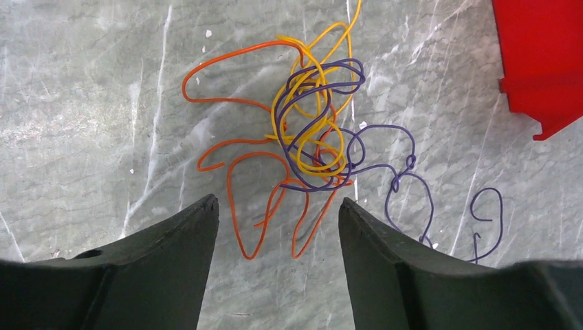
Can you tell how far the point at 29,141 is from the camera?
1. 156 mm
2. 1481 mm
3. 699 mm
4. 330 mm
1. 156 mm
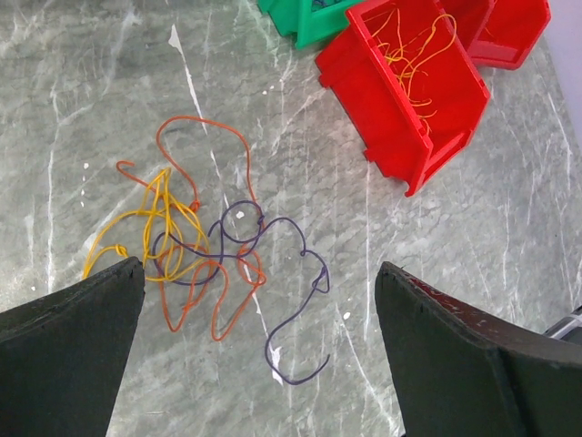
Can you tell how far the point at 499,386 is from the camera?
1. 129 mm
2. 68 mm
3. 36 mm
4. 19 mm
2. 68 mm
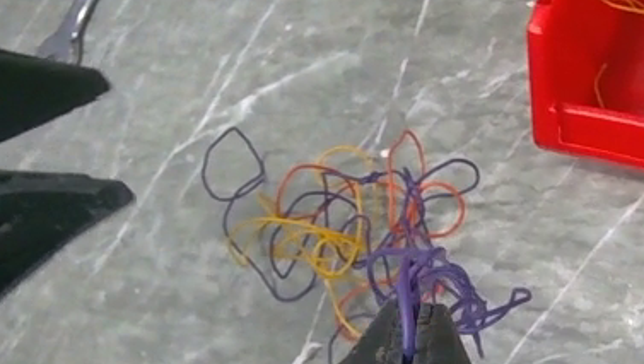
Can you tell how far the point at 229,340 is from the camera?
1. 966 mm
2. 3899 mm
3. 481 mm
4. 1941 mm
3. 481 mm
